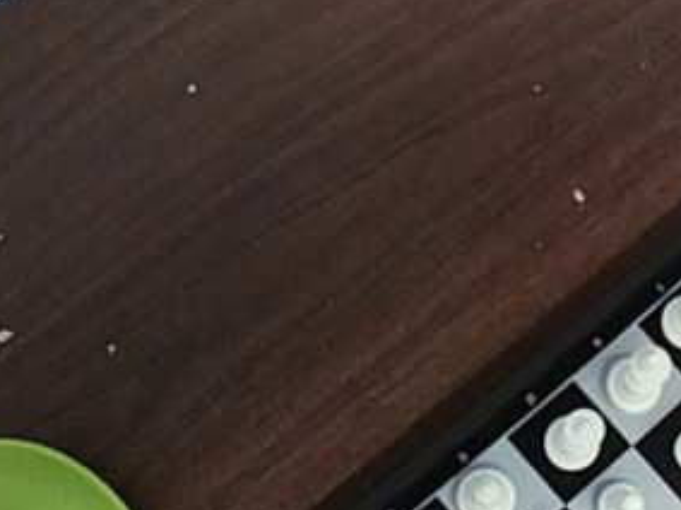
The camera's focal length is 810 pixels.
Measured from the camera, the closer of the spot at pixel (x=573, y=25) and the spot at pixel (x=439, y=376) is the spot at pixel (x=439, y=376).
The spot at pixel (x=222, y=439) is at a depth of 305mm.
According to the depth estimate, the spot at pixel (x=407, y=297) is 313mm from the camera.
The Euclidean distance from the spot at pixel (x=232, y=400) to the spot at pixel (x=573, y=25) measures 220mm.
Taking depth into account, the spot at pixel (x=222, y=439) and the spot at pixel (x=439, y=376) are 87mm apart.
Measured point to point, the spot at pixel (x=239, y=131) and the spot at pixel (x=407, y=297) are 108mm apart.
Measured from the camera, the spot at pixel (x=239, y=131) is 353mm away.
